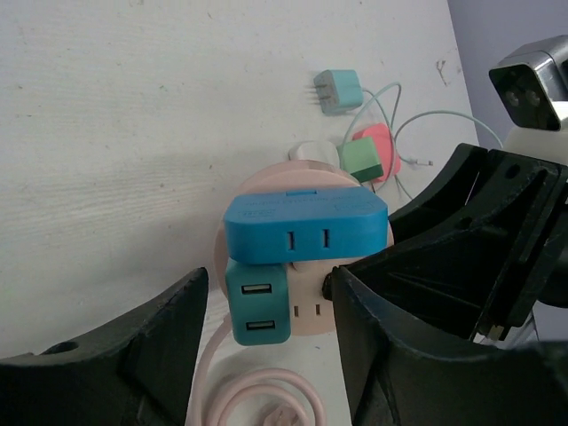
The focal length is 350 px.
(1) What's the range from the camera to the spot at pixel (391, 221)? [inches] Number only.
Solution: 8.6
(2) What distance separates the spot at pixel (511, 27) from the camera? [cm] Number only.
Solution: 62.0
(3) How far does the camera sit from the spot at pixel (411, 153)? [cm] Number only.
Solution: 48.0
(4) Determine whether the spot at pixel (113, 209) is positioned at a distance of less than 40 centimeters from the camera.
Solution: yes
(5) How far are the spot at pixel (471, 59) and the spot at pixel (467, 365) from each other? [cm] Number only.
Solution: 78.7
